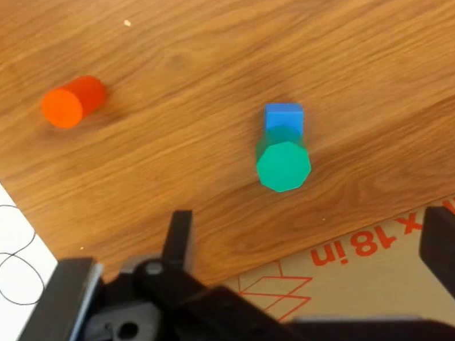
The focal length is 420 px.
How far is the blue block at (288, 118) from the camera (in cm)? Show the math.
Real size ≈ 3.0 cm
Endpoints: (265, 117), (303, 119)
Size in pixels = √((303 - 265)² + (119 - 117)²) = 38 px
Depth = focal length × real size / size in pixels = 420 × 3.0 / 38 = 33.2 cm
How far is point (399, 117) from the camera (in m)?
0.373
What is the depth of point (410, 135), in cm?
37.9
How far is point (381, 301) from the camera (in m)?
0.367
